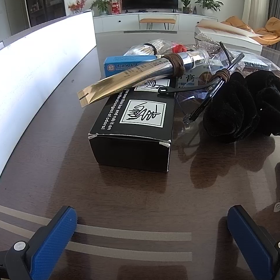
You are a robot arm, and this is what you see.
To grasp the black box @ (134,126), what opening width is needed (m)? Something like 0.057 m.
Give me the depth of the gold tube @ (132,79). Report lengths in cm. It's roughly 15.2 cm from the lens.
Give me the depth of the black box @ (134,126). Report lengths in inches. Roughly 4.8 in from the viewpoint.
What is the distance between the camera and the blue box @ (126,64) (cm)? About 18.3 cm.
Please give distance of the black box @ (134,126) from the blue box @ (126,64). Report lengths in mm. roughly 106 mm
